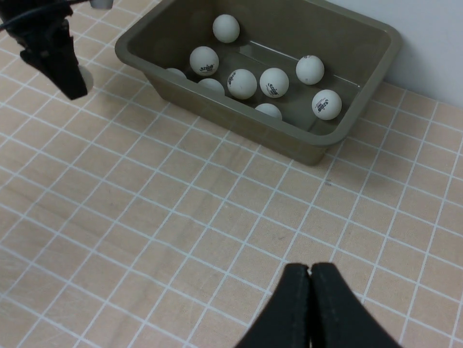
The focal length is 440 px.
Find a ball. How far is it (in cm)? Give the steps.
Position in the image: (274, 78)
Opposite edges: (263, 72), (284, 93)
Size in pixels = sqrt((284 - 263)^2 + (93 - 72)^2) = 30 px
True size ≈ 4.0 cm
Distance = focal length * true size / size in pixels = 440 * 4.0 / 30 = 58.7 cm
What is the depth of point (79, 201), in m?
0.511
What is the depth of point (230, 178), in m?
0.539
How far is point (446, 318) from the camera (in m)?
0.458
